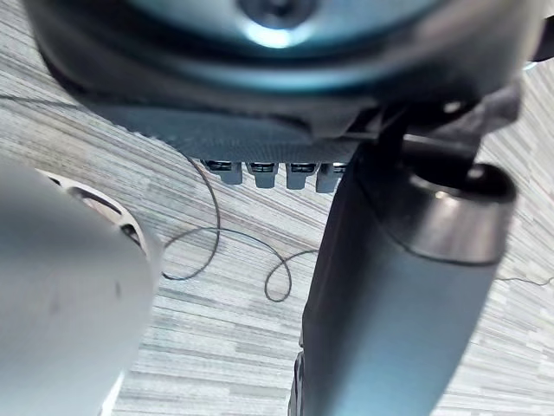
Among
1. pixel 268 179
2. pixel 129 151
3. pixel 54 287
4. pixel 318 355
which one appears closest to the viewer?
pixel 318 355

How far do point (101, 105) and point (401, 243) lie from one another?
66mm

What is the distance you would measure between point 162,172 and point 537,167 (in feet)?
5.56

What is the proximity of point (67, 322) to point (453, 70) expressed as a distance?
27.3 cm

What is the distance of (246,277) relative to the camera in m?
0.67

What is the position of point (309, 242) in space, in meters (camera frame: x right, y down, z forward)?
(0.062, 0.058, 0.739)

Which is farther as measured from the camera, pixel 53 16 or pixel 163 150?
pixel 163 150

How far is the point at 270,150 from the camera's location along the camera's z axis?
0.242 feet

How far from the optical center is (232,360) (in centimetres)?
67.0

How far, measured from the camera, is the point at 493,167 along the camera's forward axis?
0.05m

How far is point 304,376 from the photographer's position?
0.265ft

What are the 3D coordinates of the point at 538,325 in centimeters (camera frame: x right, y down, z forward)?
(137.3, 56.4, 138.3)

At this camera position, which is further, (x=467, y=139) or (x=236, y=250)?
(x=236, y=250)

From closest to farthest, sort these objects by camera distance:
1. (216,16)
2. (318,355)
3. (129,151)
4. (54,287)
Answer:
(216,16)
(318,355)
(54,287)
(129,151)

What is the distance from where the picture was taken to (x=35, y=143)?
0.47 m

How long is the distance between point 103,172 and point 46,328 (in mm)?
438

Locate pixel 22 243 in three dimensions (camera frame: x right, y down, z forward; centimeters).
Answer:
(-18.1, 1.5, 17.3)

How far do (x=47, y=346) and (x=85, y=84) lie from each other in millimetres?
203

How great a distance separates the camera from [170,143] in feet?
0.24

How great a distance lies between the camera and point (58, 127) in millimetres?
480

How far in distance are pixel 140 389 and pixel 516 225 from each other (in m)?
1.59

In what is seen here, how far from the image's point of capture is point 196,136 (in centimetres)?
6.6

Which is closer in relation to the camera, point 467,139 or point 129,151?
point 467,139
